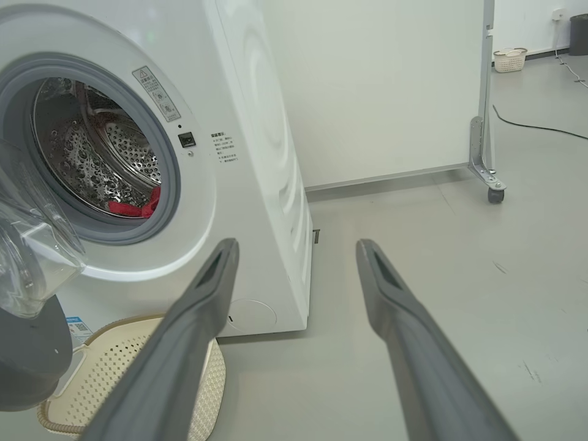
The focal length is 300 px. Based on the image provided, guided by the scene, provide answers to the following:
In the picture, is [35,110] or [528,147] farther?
[528,147]

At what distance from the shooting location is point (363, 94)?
0.90m

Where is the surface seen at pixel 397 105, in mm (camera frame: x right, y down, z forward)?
(308, -345, 908)

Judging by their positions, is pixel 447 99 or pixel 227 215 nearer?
pixel 227 215

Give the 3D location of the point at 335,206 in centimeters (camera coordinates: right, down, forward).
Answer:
(14.7, -5.1, 107.1)

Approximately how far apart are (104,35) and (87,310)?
0.55 metres

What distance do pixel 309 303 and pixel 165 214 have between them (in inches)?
15.41

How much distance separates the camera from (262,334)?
0.67 metres

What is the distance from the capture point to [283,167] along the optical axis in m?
0.64

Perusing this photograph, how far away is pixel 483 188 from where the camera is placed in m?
0.97

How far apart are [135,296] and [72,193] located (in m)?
0.24

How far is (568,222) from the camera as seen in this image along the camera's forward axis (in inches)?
30.08

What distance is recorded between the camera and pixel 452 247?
78.0 centimetres

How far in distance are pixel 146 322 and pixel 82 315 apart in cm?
17.3

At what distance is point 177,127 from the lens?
42.6 cm

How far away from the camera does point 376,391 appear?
0.52 meters

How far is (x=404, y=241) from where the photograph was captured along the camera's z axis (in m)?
0.84

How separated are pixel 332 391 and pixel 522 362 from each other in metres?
0.32

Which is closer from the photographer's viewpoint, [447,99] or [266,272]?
[266,272]

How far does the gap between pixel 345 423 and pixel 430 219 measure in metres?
0.62

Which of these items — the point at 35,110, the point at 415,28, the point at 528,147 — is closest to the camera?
the point at 35,110

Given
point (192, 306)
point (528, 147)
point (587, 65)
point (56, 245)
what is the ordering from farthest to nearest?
point (587, 65), point (528, 147), point (56, 245), point (192, 306)

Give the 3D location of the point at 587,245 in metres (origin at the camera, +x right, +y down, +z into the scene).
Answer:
(0.671, 0.057, 0.686)
